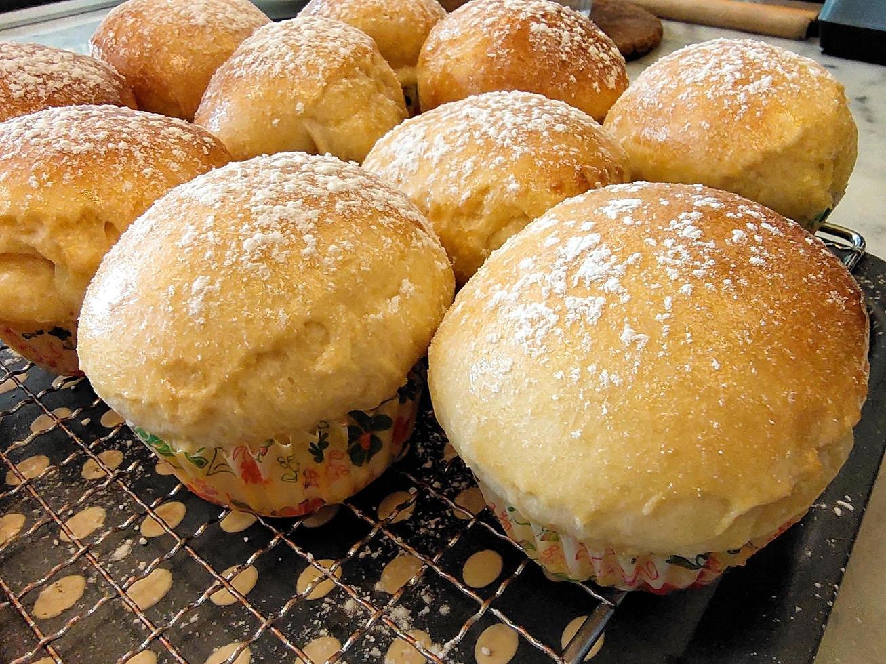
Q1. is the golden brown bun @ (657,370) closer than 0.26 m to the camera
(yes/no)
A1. yes

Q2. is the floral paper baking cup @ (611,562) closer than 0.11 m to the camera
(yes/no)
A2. no

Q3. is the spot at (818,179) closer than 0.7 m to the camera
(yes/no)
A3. yes

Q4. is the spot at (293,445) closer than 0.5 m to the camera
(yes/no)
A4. yes

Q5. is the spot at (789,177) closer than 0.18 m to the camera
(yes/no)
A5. no

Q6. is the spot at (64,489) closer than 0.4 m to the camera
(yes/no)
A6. yes

